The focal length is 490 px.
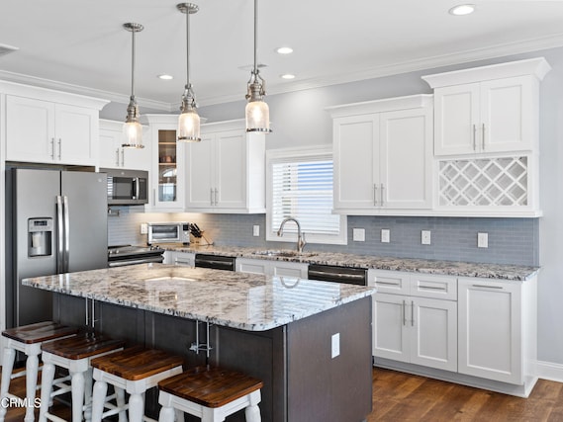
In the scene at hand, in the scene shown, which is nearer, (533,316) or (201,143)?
(533,316)

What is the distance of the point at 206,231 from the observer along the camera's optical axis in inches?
242

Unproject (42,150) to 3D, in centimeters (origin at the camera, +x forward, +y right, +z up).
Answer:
(448, -220, 55)

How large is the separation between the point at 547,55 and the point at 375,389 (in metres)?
2.93

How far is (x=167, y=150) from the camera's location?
5889 millimetres

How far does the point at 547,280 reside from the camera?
156 inches

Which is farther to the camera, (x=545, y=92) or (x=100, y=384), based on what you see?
(x=545, y=92)

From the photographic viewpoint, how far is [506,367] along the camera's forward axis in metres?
3.60

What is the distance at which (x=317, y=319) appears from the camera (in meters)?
2.56

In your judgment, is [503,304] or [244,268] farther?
[244,268]

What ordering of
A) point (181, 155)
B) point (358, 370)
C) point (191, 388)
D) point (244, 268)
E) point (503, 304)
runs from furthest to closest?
point (181, 155) > point (244, 268) > point (503, 304) > point (358, 370) > point (191, 388)

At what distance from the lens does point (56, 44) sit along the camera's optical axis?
156 inches

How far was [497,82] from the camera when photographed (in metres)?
3.80

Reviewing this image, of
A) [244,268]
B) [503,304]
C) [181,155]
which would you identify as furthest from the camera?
[181,155]

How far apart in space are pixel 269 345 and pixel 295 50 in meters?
2.74

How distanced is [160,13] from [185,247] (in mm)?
2971

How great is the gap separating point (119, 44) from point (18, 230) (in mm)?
1781

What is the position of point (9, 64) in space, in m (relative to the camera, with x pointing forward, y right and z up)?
(4.50, -2.51, 1.35)

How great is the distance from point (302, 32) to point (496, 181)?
6.33 ft

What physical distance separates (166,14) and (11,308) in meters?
2.81

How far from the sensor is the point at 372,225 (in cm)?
480

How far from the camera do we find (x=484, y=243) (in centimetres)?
417

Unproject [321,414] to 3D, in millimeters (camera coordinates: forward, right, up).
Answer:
(2594, 207, -1068)
